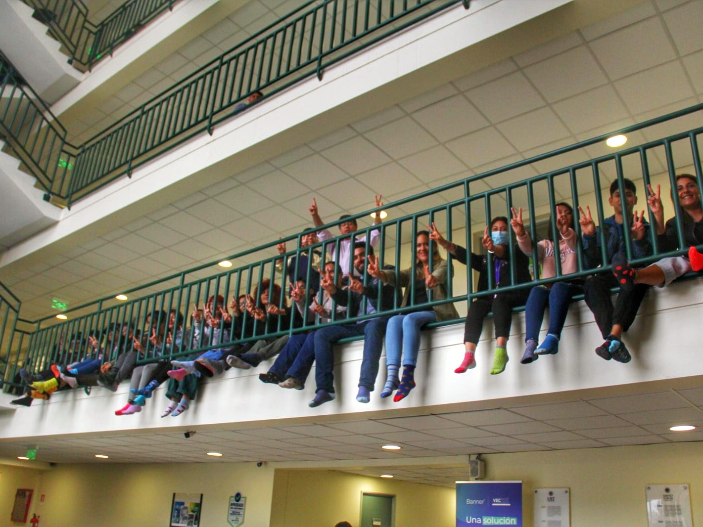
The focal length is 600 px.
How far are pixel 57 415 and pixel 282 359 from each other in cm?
382

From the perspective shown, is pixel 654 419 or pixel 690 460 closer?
pixel 654 419

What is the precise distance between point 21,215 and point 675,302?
8276 millimetres

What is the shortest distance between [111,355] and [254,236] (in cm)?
260

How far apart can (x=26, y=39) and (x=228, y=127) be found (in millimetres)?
5281

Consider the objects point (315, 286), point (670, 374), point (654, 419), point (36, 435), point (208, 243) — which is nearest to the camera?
point (670, 374)

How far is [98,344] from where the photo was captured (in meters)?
6.47

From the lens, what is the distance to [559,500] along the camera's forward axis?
233 inches

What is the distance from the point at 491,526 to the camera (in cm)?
604

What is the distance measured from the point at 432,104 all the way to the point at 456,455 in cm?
377

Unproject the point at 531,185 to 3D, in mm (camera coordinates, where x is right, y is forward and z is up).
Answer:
(1109, 3686, 484)

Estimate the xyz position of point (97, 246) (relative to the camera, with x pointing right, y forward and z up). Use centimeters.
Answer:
(-364, 865, 24)

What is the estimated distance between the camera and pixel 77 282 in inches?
395

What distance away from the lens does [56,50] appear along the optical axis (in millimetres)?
9743

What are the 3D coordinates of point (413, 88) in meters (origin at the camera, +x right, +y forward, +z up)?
(0.54, 5.15, 1.50)

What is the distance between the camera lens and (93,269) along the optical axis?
31.1ft

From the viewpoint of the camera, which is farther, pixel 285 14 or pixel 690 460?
pixel 285 14

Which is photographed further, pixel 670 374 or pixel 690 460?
pixel 690 460

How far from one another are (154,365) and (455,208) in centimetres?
384

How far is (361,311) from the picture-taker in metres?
4.70

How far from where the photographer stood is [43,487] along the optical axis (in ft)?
39.9

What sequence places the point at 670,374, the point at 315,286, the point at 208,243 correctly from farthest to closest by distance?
the point at 208,243
the point at 315,286
the point at 670,374

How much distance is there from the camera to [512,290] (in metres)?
3.60
